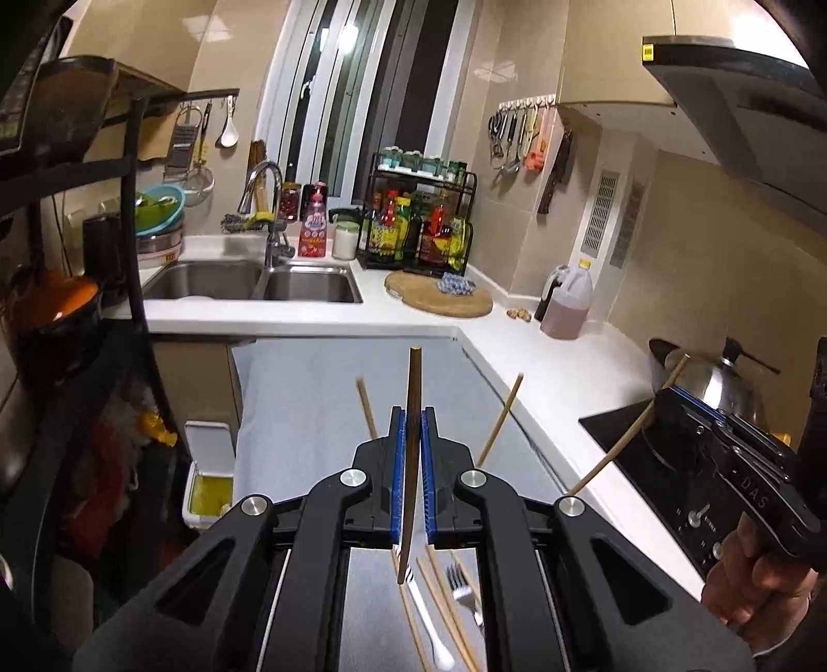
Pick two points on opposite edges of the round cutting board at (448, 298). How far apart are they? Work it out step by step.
Real size ≈ 34.0 cm
Opposite edges: (385, 285), (492, 308)
Size in the image = √((492 − 385)² + (308 − 285)²) = 109 px
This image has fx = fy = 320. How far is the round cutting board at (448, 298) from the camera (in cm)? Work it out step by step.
Depth = focal length × real size ÷ size in the image = 320 × 34.0 ÷ 109 = 99.8 cm
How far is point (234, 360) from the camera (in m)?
0.661
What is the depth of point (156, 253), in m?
0.791
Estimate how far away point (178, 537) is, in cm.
54.0
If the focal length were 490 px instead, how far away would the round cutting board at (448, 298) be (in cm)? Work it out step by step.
Depth = focal length × real size ÷ size in the image = 490 × 34.0 ÷ 109 = 152.8 cm
